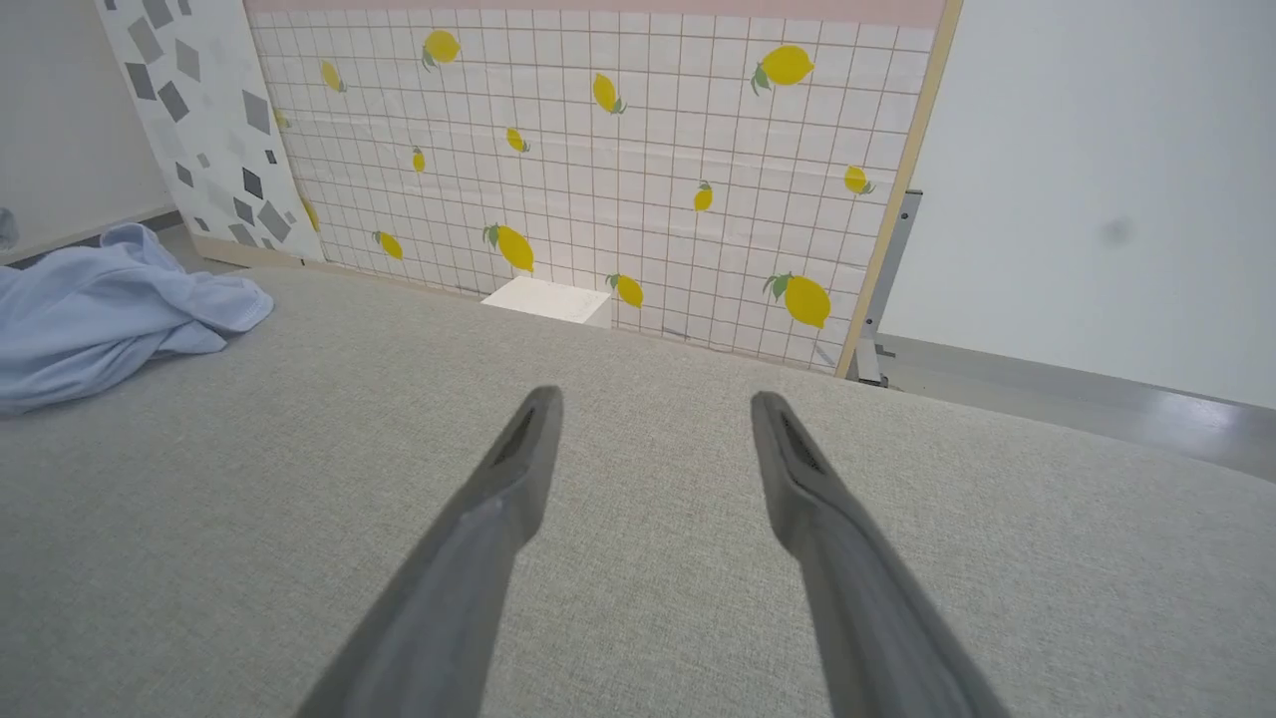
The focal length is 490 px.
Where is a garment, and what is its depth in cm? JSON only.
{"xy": [104, 307], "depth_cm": 33.3}
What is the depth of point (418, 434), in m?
0.307
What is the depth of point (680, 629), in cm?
21.0
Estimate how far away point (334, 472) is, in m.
0.278
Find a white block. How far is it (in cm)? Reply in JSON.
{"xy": [564, 302], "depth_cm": 97.1}
